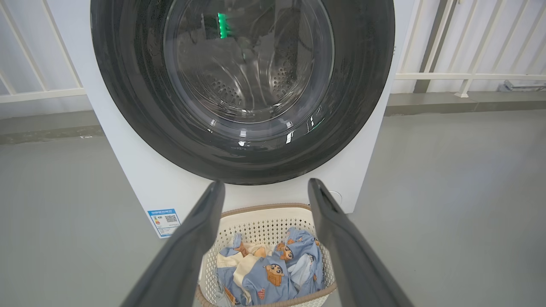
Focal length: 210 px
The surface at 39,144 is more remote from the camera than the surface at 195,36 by 71 centimeters.
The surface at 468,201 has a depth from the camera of 68 centimeters.
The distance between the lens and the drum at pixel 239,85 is 43 centimeters.
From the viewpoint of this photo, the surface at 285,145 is 44 centimeters away.
